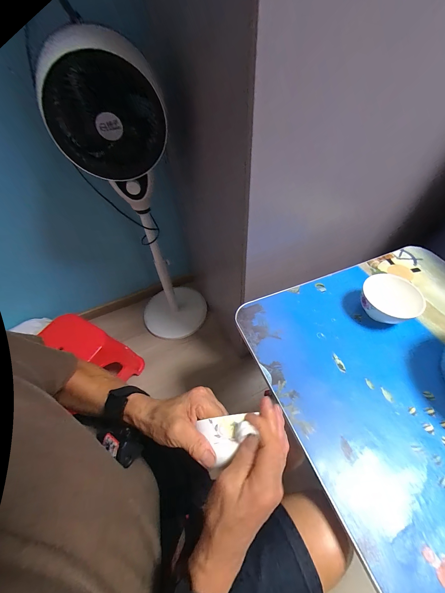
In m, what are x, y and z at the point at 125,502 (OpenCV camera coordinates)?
(-0.116, 0.246, 0.291)

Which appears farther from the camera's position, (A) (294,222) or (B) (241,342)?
(B) (241,342)

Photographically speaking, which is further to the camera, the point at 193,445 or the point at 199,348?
the point at 199,348

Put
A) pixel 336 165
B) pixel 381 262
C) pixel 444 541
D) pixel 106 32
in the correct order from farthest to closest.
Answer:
pixel 381 262 → pixel 336 165 → pixel 106 32 → pixel 444 541

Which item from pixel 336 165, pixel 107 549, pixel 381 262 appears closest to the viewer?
pixel 107 549

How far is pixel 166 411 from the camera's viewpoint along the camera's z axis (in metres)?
0.299

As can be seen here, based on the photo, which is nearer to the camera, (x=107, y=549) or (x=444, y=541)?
(x=107, y=549)

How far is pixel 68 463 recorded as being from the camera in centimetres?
25.0

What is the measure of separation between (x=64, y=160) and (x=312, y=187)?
0.578 metres

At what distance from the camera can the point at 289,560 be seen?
0.349m

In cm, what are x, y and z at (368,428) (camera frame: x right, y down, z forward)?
(25.4, 23.0, 42.6)

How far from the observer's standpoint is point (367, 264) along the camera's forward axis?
25.84 inches

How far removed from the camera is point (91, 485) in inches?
10.35

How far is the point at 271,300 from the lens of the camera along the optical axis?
1.960ft

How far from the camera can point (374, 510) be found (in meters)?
0.355

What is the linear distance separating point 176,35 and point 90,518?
0.622 m

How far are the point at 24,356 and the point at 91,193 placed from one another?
48.7 cm

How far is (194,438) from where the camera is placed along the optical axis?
0.280 metres

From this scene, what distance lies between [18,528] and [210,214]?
84.1cm

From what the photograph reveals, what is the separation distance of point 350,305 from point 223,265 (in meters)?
0.652

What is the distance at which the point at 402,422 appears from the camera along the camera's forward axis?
426 mm

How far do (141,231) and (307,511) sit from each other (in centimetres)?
78.3

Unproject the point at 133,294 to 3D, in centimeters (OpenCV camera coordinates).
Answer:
(-42.4, -1.1, 117.0)
